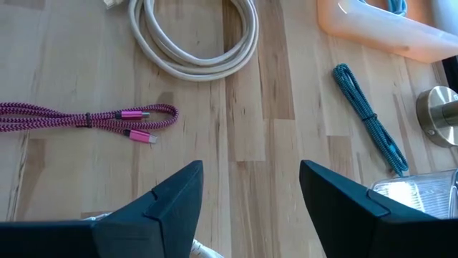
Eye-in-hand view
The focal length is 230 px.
Looking down from my wrist, is the white coil at x=194, y=39 off to my left?

Yes.

In the direction the gripper is pointing, how far off is the white coil at x=194, y=39 (mm)? No need to be exact.

197 mm.

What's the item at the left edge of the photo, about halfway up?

It's a pink and black braided cable, folded up and tied.

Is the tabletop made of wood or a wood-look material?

Yes, it looks like wood.

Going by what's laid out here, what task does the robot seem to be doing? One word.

Sorting

